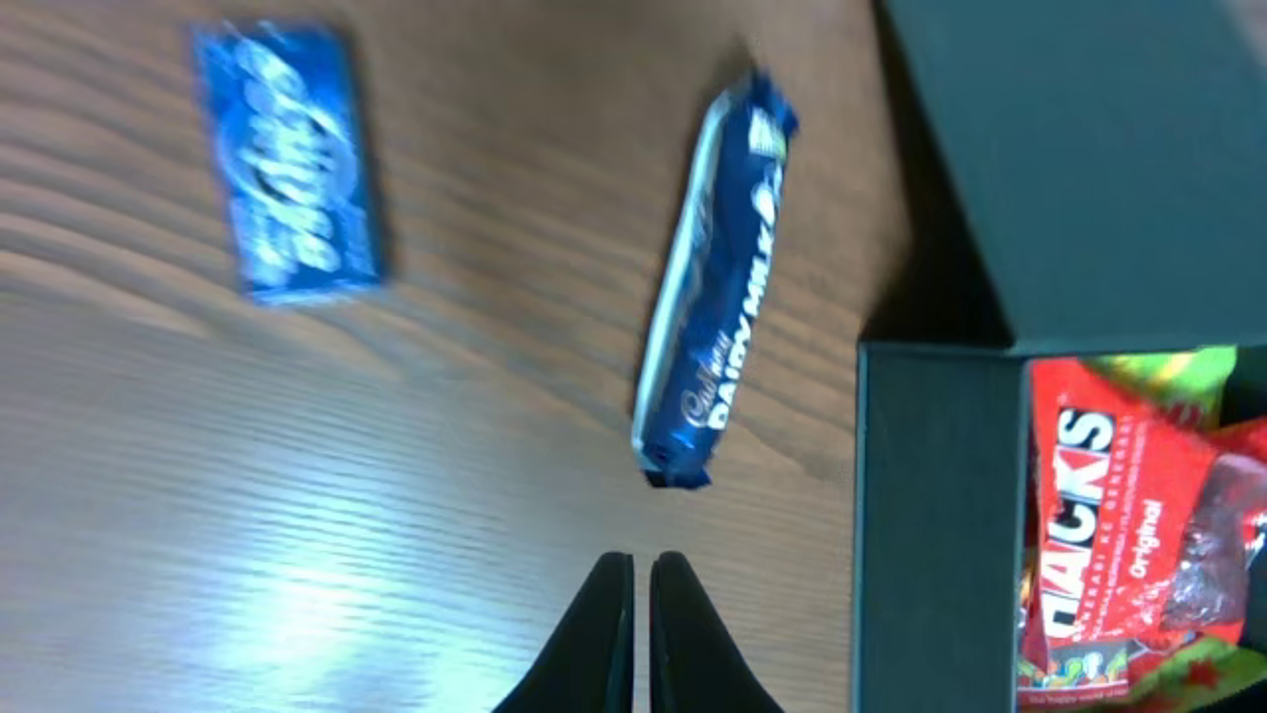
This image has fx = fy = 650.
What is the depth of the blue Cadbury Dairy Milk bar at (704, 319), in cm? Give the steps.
Physical size ≈ 14.8 cm
Edge pixels: (662, 485), (766, 78)
Size in pixels = √((766 - 662)² + (485 - 78)²) = 420 px
Depth = focal length · physical size / size in pixels = 650 · 14.8 / 420 = 22.9 cm
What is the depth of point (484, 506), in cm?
23.2
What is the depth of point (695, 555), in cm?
25.7
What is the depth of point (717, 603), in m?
0.261
